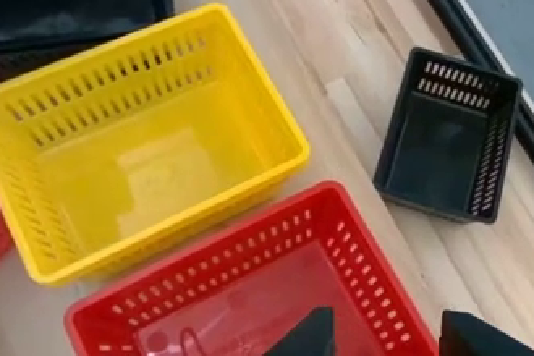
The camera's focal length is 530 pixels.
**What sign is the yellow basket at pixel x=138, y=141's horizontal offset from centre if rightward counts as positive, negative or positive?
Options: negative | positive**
negative

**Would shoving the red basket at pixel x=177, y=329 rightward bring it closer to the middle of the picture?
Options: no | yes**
yes

